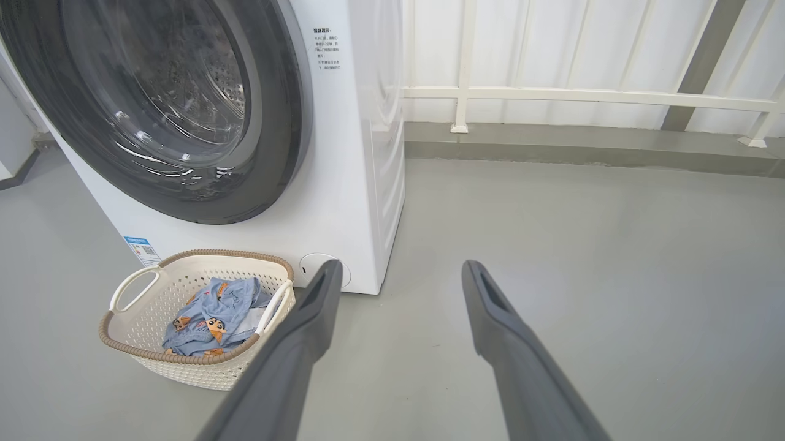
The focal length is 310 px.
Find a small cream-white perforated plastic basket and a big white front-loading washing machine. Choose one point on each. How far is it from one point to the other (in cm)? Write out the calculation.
Small cream-white perforated plastic basket: at (135, 325), depth: about 50.8 cm
Big white front-loading washing machine: at (219, 101), depth: about 47.3 cm
Gap across the image: about 40.3 cm
Depth gap = 50.8 - 47.3 = 3.5 cm
Straight-line distance = sqrt(gap across the image^2 + depth gap^2) = sqrt(40.3^2 + 3.5^2) = 40.5 cm
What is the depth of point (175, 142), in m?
0.517
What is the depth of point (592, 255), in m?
0.716
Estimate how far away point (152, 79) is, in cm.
48.1
